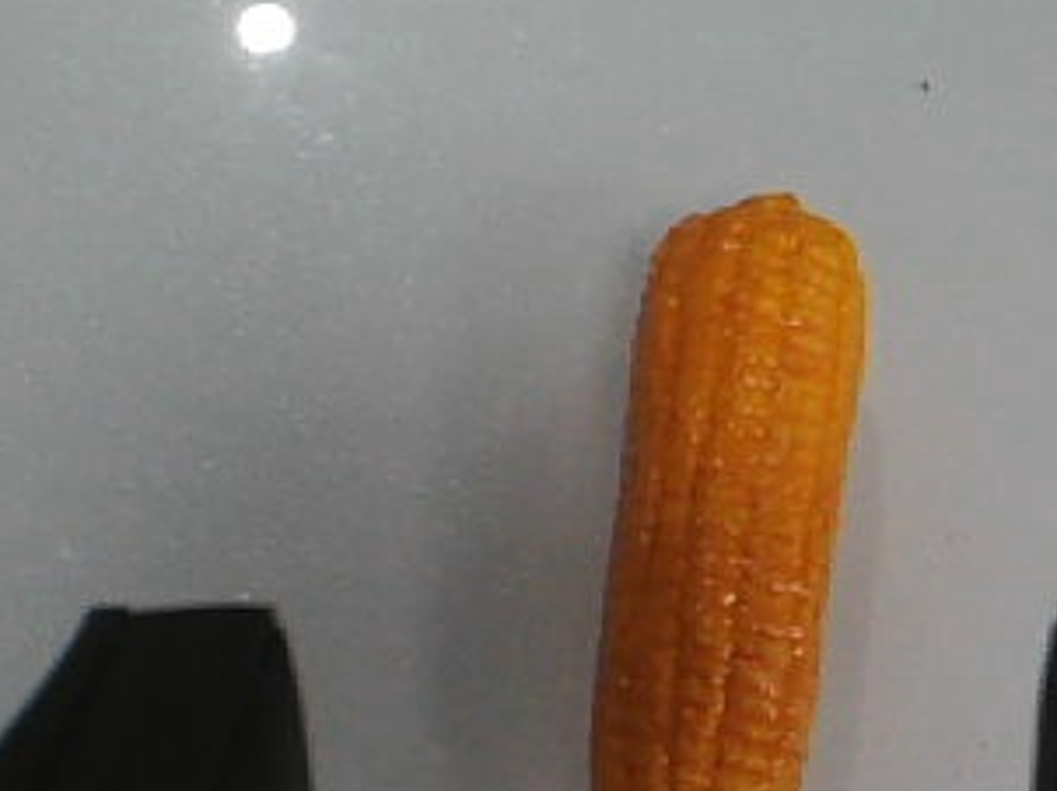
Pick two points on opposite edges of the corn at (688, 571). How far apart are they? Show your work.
Physical span ≈ 3.8 cm
Opposite edges: (613, 563), (826, 586)
Span in pixels = √((826 - 613)² + (586 - 563)²) = 214 px
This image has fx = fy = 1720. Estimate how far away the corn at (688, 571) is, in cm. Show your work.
Depth = focal length × physical span / span in pixels = 1720 × 3.8 / 214 = 30.5 cm
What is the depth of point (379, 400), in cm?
34.9
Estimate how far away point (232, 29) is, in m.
0.381
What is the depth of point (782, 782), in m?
0.293
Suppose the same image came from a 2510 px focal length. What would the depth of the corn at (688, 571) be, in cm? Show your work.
Depth = focal length × physical span / span in pixels = 2510 × 3.8 / 214 = 44.6 cm
